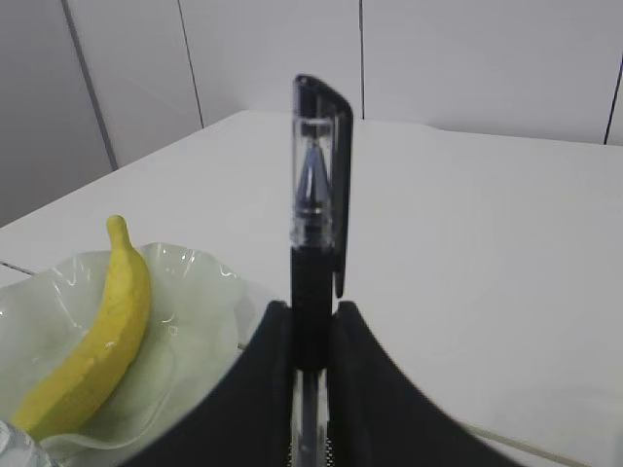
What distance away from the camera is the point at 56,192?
1.254 m

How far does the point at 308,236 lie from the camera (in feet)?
0.333

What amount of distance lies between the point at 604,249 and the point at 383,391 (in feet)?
1.618

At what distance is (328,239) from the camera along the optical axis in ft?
0.333

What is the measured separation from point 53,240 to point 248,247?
0.251 m

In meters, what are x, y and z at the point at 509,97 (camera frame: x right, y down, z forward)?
(0.314, -0.187, 0.770)

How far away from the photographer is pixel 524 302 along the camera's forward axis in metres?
0.424

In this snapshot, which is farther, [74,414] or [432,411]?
[74,414]

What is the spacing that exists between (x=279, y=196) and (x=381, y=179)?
0.145 m

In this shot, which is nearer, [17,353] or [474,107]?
[17,353]

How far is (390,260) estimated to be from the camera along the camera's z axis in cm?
49.8

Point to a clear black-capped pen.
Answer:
(319, 195)

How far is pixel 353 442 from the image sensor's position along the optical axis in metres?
0.067

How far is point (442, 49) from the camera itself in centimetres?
78.9

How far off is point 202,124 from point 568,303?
0.916m

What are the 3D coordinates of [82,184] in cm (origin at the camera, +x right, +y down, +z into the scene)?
(-62.8, -8.2, 130.7)

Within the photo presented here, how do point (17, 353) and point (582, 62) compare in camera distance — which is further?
point (582, 62)

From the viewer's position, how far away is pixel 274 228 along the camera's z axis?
57.8 centimetres
